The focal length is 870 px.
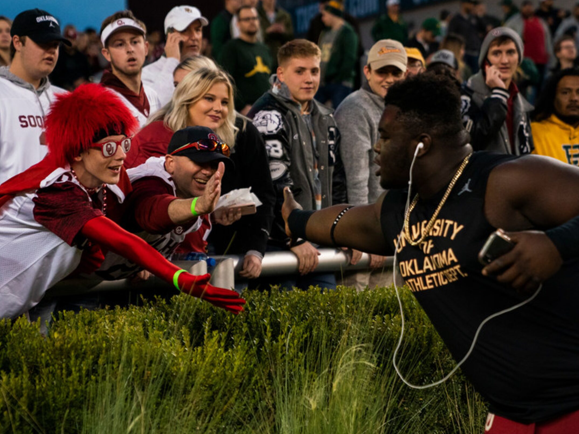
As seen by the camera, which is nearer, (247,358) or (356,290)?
(247,358)

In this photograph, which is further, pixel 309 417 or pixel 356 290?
pixel 356 290

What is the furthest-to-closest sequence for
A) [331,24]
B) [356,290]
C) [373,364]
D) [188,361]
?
1. [331,24]
2. [356,290]
3. [373,364]
4. [188,361]

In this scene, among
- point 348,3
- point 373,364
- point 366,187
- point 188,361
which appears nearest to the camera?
point 188,361

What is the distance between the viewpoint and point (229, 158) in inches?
190

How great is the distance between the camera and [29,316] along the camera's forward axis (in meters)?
4.48

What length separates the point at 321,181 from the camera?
264 inches

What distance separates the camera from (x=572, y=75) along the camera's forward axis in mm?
7774

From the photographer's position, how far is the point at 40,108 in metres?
5.72

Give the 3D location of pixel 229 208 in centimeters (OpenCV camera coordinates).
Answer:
(-34, -5, 497)

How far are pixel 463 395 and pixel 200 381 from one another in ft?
5.52

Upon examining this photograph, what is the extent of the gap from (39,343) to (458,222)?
1684 millimetres

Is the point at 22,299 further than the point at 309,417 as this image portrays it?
Yes

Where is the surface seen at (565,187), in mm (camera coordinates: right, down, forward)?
(902, -95, 2854)

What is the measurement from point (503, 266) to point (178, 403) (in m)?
1.34

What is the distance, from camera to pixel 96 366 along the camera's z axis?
3348 mm

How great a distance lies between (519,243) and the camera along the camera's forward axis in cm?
260

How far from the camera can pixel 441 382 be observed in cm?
432

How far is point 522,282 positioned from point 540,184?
1.49ft

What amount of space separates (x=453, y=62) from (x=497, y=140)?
3.26 meters

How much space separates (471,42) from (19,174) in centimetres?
1319

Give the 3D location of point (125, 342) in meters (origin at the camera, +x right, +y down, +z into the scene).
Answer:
(-0.62, 0.47, 3.28)

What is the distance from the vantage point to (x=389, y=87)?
331cm
